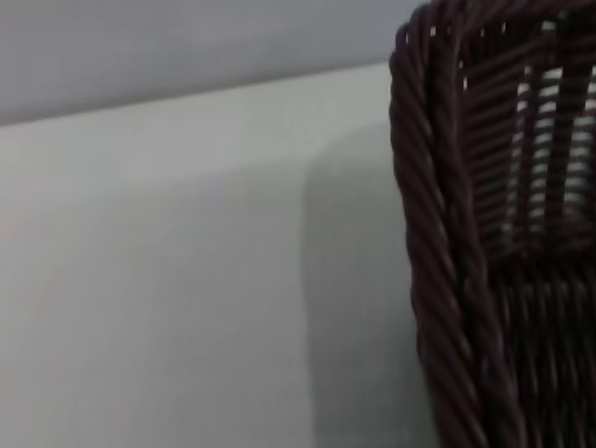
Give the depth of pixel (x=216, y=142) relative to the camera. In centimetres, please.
Pixel (x=216, y=142) sits about 43.2 centimetres away.
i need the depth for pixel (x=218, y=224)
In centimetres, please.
Approximately 40.2 centimetres.
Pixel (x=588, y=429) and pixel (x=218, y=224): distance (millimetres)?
150 millimetres
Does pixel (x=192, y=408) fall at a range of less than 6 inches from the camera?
no
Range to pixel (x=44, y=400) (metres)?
I'd estimate 0.350 metres.
